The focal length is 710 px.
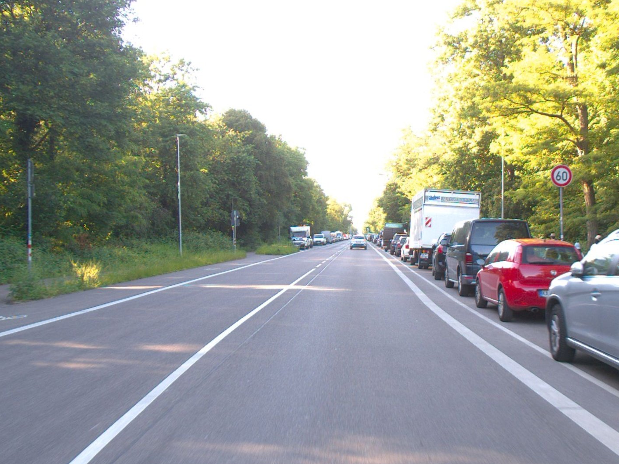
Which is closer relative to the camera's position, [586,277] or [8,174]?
[586,277]

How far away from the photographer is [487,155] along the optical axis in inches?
1857

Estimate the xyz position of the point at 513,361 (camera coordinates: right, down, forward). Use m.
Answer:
(2.56, 1.55, 8.79)

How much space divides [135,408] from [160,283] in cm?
1834

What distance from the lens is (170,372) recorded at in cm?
793

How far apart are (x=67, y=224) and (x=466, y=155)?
82.6ft

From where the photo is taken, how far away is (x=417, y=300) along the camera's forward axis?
56.3ft

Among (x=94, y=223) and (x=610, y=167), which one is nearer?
(x=610, y=167)

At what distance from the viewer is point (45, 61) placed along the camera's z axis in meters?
29.6

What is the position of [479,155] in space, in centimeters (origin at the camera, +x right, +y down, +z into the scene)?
(1129, -484, 4641)

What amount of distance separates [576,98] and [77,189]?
23858mm

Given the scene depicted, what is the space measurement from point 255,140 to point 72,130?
158 feet

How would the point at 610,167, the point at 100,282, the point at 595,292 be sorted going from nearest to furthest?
the point at 595,292, the point at 100,282, the point at 610,167

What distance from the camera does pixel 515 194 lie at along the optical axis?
40.2 metres

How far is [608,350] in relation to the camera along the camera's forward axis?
7.30 m

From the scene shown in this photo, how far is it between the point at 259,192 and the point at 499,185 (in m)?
37.6

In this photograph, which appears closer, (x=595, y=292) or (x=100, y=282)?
(x=595, y=292)

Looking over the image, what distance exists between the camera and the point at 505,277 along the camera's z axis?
12973 millimetres

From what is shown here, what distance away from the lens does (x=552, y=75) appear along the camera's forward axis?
33275 mm

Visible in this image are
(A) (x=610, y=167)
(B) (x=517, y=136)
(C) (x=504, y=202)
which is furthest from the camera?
(C) (x=504, y=202)

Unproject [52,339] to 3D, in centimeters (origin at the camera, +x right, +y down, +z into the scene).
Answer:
(-390, 156, 1102)

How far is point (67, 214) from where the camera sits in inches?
1381

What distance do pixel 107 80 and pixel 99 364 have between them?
2508 centimetres
